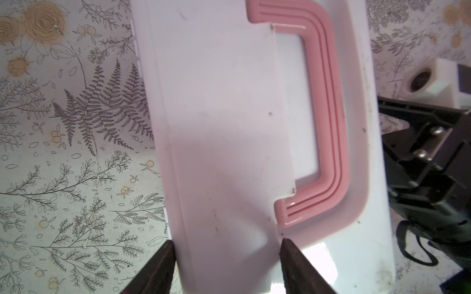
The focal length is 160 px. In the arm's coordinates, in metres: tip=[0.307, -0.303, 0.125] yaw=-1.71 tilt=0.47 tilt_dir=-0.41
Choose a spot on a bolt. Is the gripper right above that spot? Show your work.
Bolt: at (421, 153)
Where the gripper would land: (227, 249)
Gap right in the picture ≈ 0.131 m
Gap up in the picture ≈ 0.051 m
Picture right, in the arm's axes = (cos(yaw), sin(yaw)) = (cos(-1.71), sin(-1.71)) = (-0.139, -0.990)
Picture up, in the arm's axes = (-sin(yaw), cos(yaw)) = (0.990, -0.139)
Move = gap right * picture right + gap up * picture up = 0.131 * (-0.139, -0.990) + 0.051 * (0.990, -0.139) = (0.032, -0.137) m
Target = tip + move = (0.307, -0.303) + (0.032, -0.137) = (0.339, -0.440) m
Length of the move = sqrt(0.032^2 + (-0.137)^2) = 0.141 m
Lined up (within 0.02 m)? 0.141 >= 0.02, so no
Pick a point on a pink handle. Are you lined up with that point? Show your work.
Pink handle: at (300, 17)
Where the gripper would land: (227, 249)
Gap right in the picture ≈ 0.041 m
Gap up in the picture ≈ 0.124 m
Picture right, in the arm's axes = (cos(yaw), sin(yaw)) = (cos(-1.71), sin(-1.71)) = (-0.139, -0.990)
Picture up, in the arm's axes = (-sin(yaw), cos(yaw)) = (0.990, -0.139)
Move = gap right * picture right + gap up * picture up = 0.041 * (-0.139, -0.990) + 0.124 * (0.990, -0.139) = (0.117, -0.058) m
Target = tip + move = (0.307, -0.303) + (0.117, -0.058) = (0.424, -0.361) m
Length of the move = sqrt(0.117^2 + (-0.058)^2) = 0.131 m
Lined up (within 0.02 m)? 0.131 >= 0.02, so no
